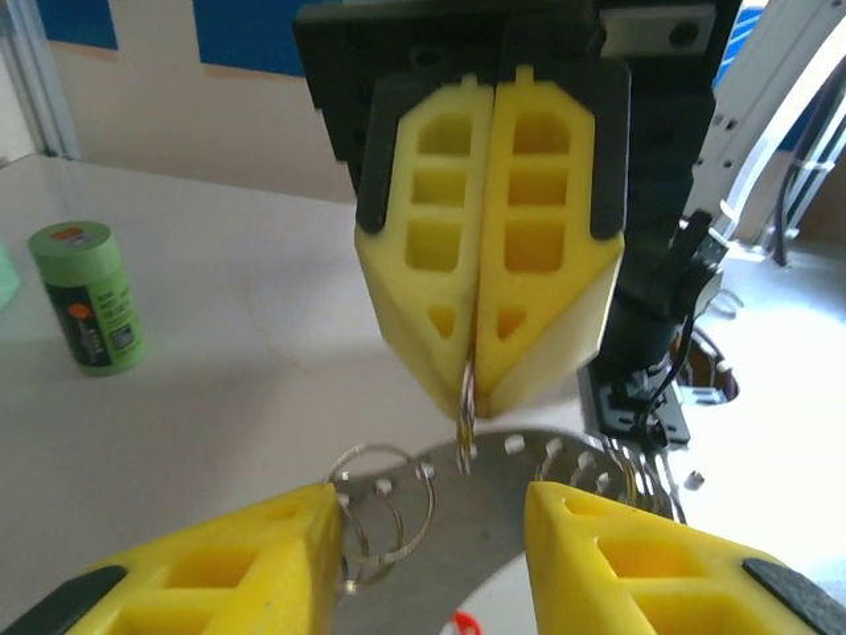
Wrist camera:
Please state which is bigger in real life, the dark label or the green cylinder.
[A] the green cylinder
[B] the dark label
A
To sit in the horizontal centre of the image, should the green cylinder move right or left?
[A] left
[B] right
B
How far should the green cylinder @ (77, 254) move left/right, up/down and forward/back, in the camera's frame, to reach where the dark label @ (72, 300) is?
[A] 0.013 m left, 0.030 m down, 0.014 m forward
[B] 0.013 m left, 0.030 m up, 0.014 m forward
A
